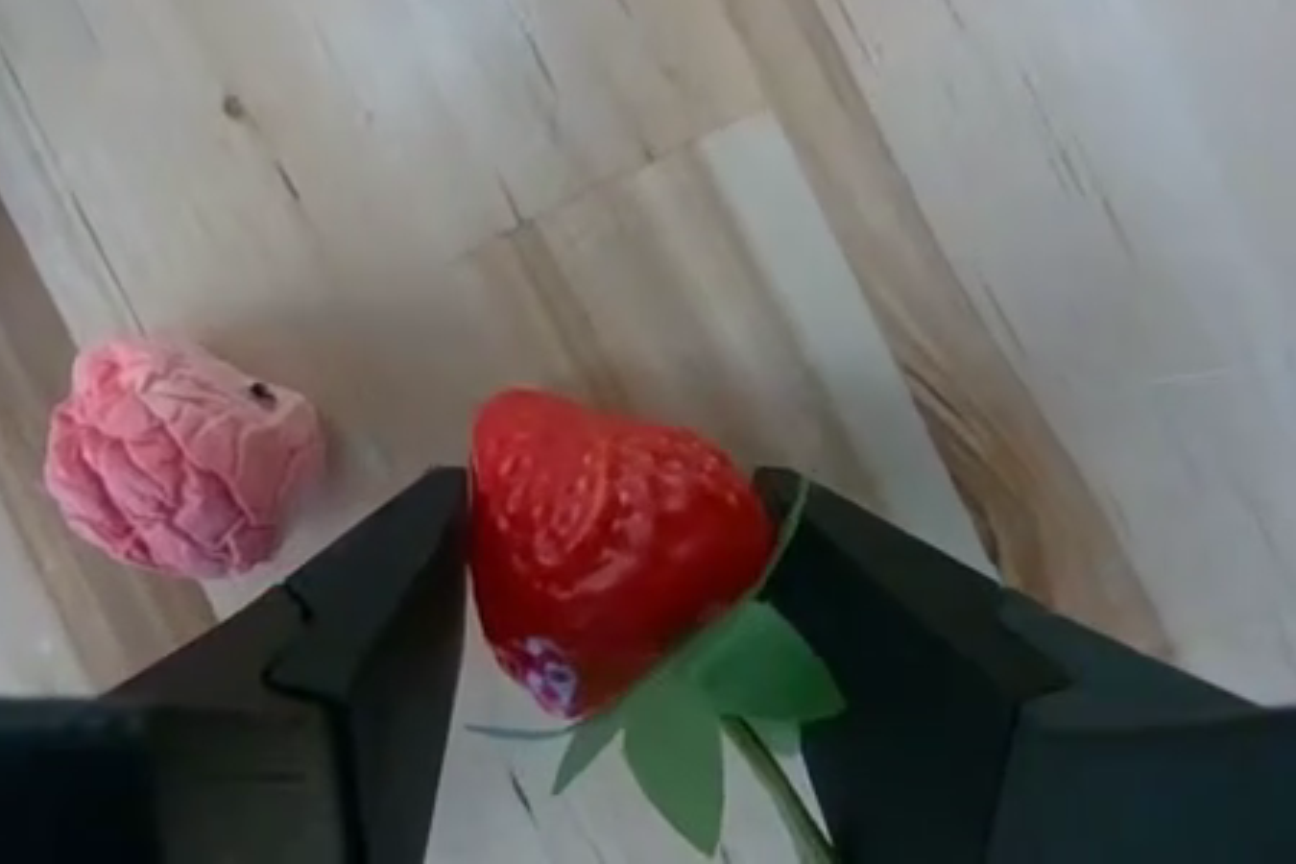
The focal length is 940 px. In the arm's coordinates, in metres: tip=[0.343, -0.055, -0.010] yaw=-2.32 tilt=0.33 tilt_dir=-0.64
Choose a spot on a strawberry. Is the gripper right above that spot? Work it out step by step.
Strawberry: pixel (597, 545)
Going straight down, the gripper lands at: (629, 517)
Offset right in the image ≈ -0.004 m
Offset up in the image ≈ 0.002 m
Image right, in the arm's axes = (cos(yaw), sin(yaw)) = (cos(-2.32), sin(-2.32)) = (-0.681, -0.732)
Image up, in the arm's axes = (-sin(yaw), cos(yaw)) = (0.732, -0.681)
Move = offset right × image right + offset up × image up = -0.004 × (-0.681, -0.732) + 0.002 × (0.732, -0.681) = (0.004, 0.002) m
New position = tip + move = (0.343, -0.055) + (0.004, 0.002) = (0.347, -0.053) m
Distance to move = √(0.004² + 0.002²) = 0.004 m
Lined up (within 0.02 m)? 0.004 < 0.02, so yes
